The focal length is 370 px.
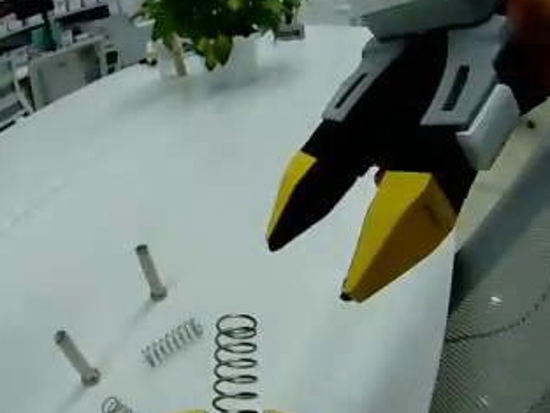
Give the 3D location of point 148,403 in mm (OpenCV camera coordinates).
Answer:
(-91, 143, 233)

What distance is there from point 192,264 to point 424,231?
27.9 cm

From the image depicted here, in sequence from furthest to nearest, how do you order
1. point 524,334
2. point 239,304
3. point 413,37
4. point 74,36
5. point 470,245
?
1. point 74,36
2. point 470,245
3. point 239,304
4. point 524,334
5. point 413,37

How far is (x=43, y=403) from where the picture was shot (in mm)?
226

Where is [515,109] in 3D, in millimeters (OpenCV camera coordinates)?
(89, -37, 113)

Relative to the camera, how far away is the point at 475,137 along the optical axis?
0.111m

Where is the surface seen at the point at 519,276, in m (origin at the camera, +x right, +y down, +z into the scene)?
(0.208, 0.053, 0.261)

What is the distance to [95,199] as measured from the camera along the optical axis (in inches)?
19.14

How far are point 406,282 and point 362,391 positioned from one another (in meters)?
0.119

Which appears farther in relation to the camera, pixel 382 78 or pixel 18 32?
pixel 18 32

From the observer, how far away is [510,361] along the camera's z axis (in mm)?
225

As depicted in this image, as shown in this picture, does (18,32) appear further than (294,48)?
Yes

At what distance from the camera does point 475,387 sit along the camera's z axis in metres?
0.230

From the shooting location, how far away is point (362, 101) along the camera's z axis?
17.2 cm

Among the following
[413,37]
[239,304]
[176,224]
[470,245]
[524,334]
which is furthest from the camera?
[176,224]

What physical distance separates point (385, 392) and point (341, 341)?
0.183 ft

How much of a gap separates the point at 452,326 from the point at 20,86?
3.271 meters

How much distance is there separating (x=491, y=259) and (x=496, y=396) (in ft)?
0.428

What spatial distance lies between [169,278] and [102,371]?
11.5 cm

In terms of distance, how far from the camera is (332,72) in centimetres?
93.9

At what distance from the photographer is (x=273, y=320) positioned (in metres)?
0.296

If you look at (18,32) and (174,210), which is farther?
(18,32)

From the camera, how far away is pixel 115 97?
0.962 meters
